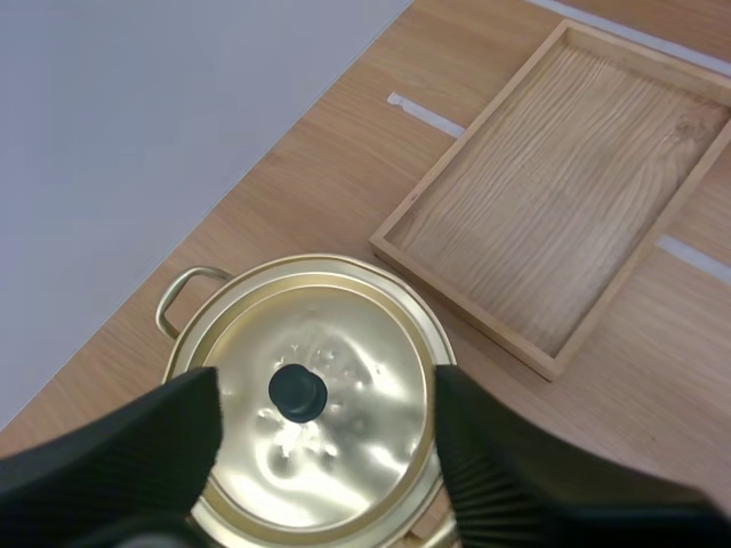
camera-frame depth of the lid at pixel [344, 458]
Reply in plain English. The lid at pixel [344, 458] appears at a camera distance of 230mm.
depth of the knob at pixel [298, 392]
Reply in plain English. The knob at pixel [298, 392] appears at a camera distance of 221mm.
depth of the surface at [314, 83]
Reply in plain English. The surface at [314, 83] appears at a camera distance of 411mm.
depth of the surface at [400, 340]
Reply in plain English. The surface at [400, 340] appears at a camera distance of 252mm.
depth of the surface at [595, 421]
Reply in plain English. The surface at [595, 421] appears at a camera distance of 281mm.
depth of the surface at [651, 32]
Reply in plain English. The surface at [651, 32] appears at a camera distance of 380mm.
